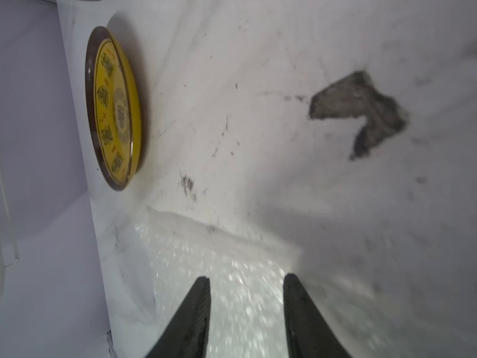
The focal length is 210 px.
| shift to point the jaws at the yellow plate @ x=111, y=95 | 15.5 cm left / 4.9 cm up |
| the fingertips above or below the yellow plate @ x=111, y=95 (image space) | below |
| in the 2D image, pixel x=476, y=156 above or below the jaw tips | above |
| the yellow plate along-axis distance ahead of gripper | 19.2 cm |
